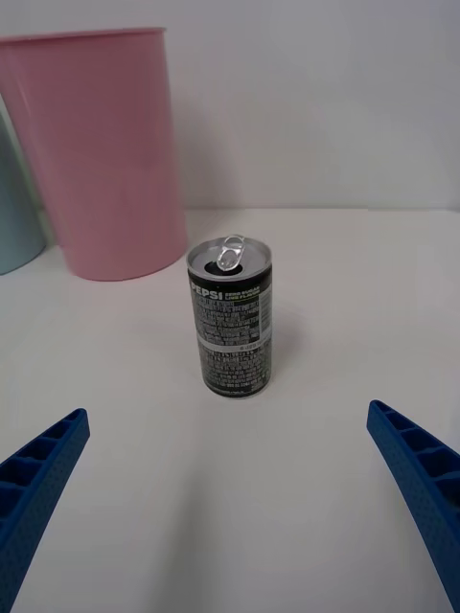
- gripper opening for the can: 49 mm
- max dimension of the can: 111 mm
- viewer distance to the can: 225 mm
